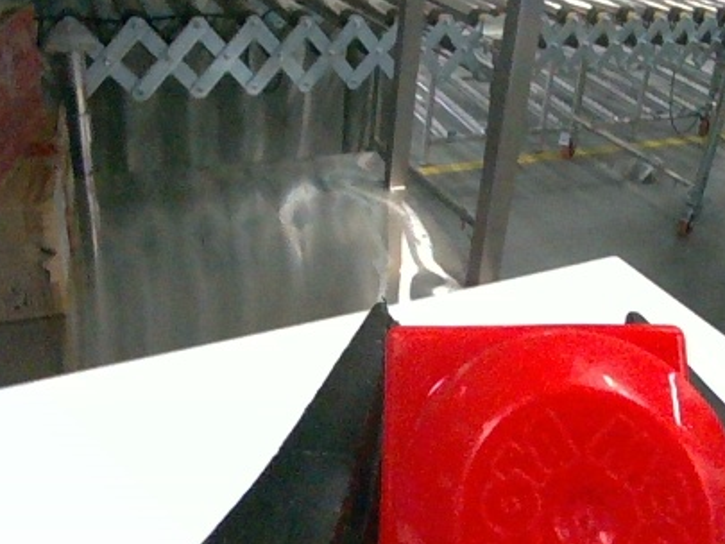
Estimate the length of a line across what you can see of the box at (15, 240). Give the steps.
Physical size ≈ 19.9 cm
Edges: (7, 180), (26, 318)
Size in pixels = √((26 - 7)² + (318 - 180)²) = 139 px
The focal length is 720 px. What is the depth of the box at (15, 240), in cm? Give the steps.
Distance = focal length · physical size / size in pixels = 720 · 19.9 / 139 = 103.1 cm
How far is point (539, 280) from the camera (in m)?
0.709
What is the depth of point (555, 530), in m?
0.061
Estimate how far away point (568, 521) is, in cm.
6.1
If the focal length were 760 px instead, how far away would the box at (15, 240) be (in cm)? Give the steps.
Distance = focal length · physical size / size in pixels = 760 · 19.9 / 139 = 108.8 cm
